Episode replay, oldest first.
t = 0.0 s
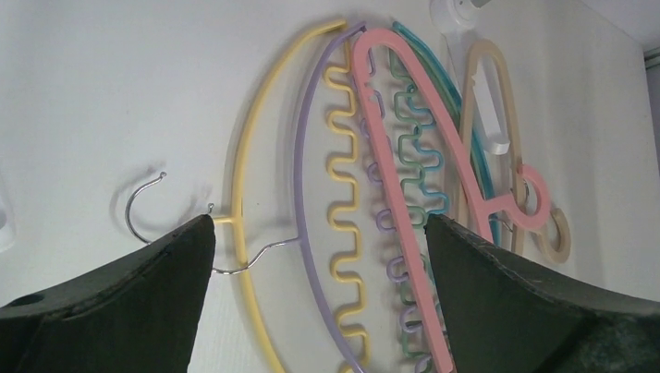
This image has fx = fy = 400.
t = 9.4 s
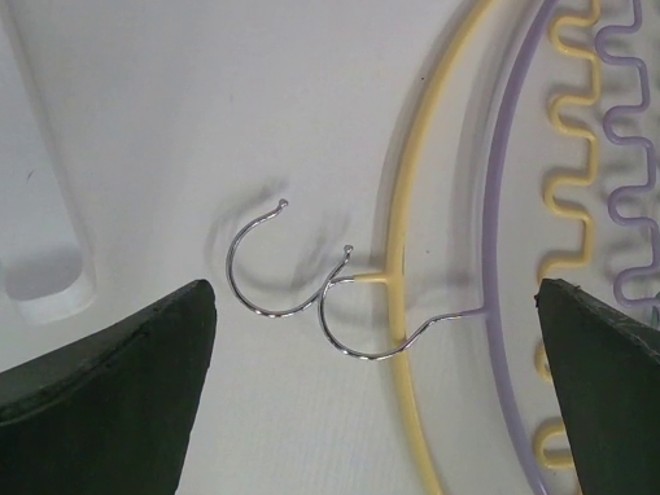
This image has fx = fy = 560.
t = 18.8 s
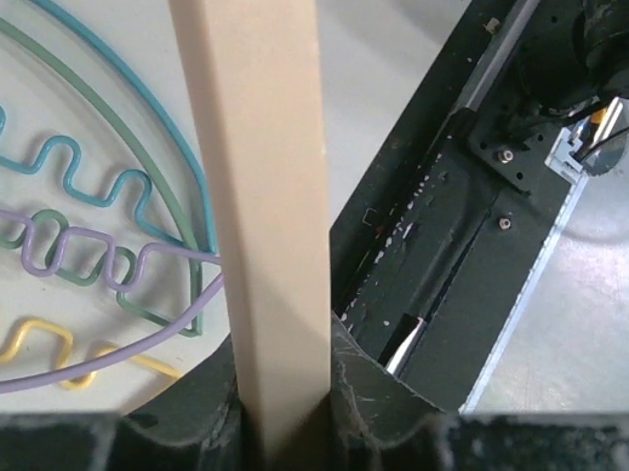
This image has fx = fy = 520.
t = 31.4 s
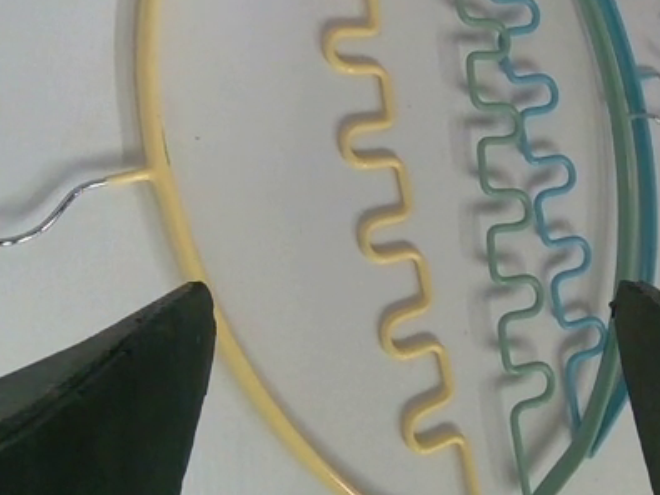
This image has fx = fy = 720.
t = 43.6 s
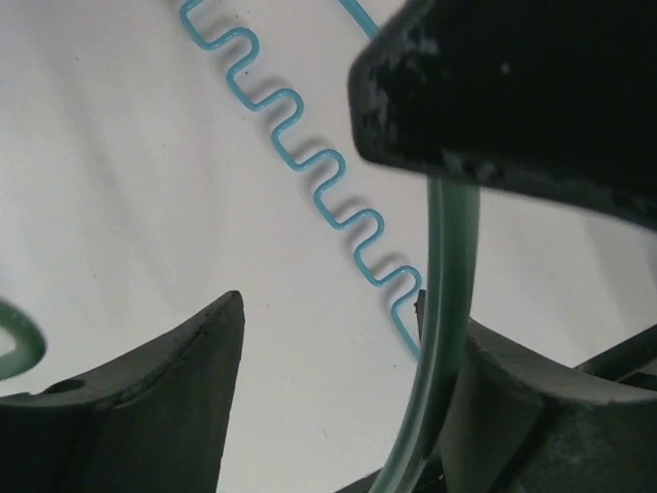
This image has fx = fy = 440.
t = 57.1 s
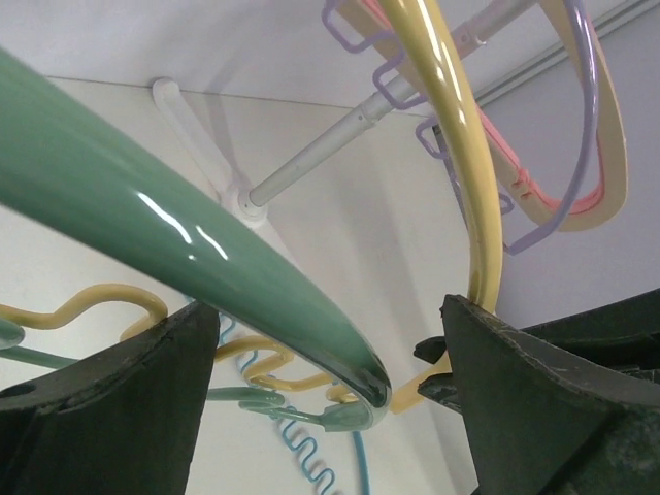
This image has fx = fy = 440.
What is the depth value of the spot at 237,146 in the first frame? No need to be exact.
~34cm
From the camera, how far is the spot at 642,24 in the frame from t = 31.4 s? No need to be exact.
~46cm
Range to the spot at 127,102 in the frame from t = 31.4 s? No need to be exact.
~30cm
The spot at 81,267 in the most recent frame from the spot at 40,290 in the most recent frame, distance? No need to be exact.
~4cm
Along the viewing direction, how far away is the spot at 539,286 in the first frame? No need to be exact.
~8cm
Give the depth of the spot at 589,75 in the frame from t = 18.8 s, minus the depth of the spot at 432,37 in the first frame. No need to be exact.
-11cm
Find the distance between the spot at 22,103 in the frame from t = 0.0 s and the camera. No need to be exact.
~27cm
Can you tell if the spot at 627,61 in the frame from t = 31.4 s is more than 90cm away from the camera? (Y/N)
N
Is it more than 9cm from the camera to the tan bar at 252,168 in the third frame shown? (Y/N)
N
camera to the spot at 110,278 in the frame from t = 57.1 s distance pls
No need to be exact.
~47cm
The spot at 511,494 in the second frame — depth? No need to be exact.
~30cm
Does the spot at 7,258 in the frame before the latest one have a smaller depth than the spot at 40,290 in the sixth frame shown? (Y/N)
Y
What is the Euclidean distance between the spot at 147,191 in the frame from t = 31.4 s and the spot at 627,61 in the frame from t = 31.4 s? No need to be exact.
~31cm
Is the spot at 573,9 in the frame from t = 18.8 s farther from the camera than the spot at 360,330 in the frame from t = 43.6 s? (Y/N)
Y
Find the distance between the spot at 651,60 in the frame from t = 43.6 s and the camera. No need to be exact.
~4cm
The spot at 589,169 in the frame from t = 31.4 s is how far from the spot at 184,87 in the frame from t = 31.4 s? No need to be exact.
~25cm
